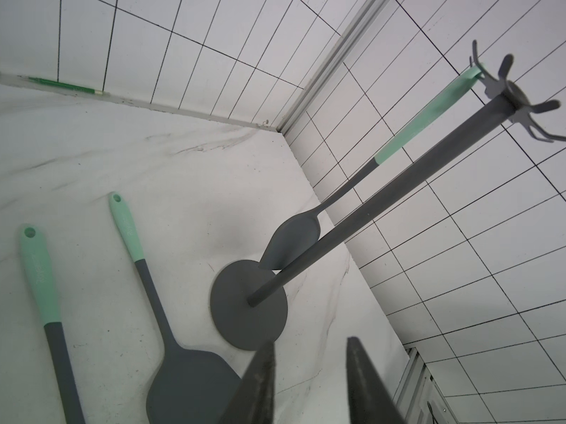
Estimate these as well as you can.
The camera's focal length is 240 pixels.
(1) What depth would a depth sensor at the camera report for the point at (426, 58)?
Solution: Around 49.9 centimetres.
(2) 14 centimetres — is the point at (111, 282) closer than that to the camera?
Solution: No.
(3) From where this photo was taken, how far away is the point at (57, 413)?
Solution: Around 24.2 centimetres.
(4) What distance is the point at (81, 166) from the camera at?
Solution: Around 36.5 centimetres.
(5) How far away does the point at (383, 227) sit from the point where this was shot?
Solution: Around 60.9 centimetres.
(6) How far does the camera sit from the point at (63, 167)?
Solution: Around 35.1 centimetres.
